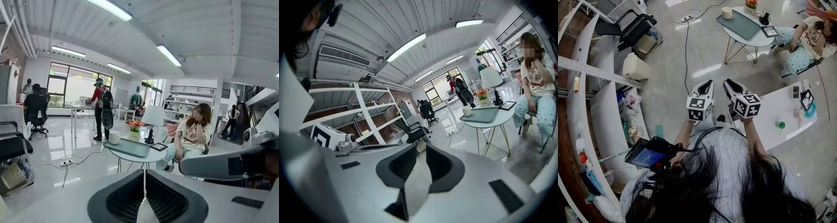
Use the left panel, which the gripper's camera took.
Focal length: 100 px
<question>Let me know the depth of the cup at <113, 137>. (in cm) A rough figure will do. Say it as you would aloud.</question>
<answer>Seventy-three centimetres</answer>
<question>Looking at this photo, is the point at <134, 38> farther from the camera than the point at <106, 58>?</question>
<answer>No</answer>
<question>what is distance of the point at <156, 93> to the camera
(in cm) A rough figure will do. Say it as you would aloud.</question>
<answer>Five hundred eighty-six centimetres</answer>
<question>Looking at this photo, would you say the point at <85, 48> is nearer to the camera than the point at <166, 37>?</question>
<answer>No</answer>
<question>distance from camera to the point at <108, 147> in cm? A rough figure will do. Say it as you would aloud.</question>
<answer>Sixty-six centimetres</answer>
